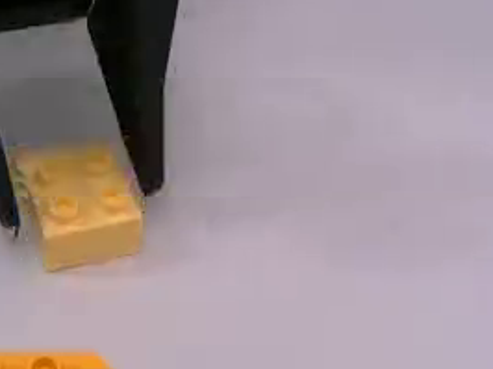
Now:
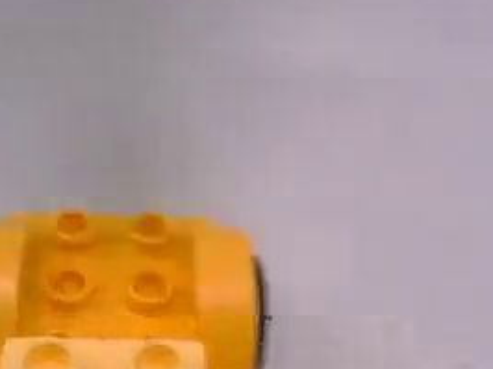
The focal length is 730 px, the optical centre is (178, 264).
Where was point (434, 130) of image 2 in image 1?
[303, 228]
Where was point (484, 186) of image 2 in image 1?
[339, 286]
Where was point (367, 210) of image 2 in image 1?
[238, 314]
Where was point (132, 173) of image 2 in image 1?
[39, 282]
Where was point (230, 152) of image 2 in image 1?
[125, 258]
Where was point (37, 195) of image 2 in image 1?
out of view
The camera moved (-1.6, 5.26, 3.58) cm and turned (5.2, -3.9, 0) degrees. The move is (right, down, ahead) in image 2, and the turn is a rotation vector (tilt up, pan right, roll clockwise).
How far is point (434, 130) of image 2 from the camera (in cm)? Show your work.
Match in image 1: (303, 228)
Lens distortion: small
With the camera's turn undone = (303, 228) rotated by (-5.2, 3.9, 0) degrees = (355, 294)
Shift in y = 294 − 130 = 164 px
Pixels from centre = 294 − 264 = 30 px
Depth = (focal length × move down − pixels from centre × move ahead) / shift = (730 × 5.26 − 30 × 3.58) / 164 = (3839.8 − 107.4) / 164 = 3732.4 / 164 = 22.8 cm
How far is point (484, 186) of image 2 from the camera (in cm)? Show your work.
Match in image 1: (339, 286)
Lens distortion: small
With the camera's turn undone = (339, 286) rotated by (-5.2, 3.9, 0) degrees = (393, 354)
Shift in y = 354 − 186 = 168 px
Pixels from centre = 354 − 264 = 90 px
Depth = (focal length × move down − pixels from centre × move ahead) / shift = (730 × 5.26 − 90 × 3.58) / 168 = (3839.8 − 322.2) / 168 = 3517.6 / 168 = 20.9 cm
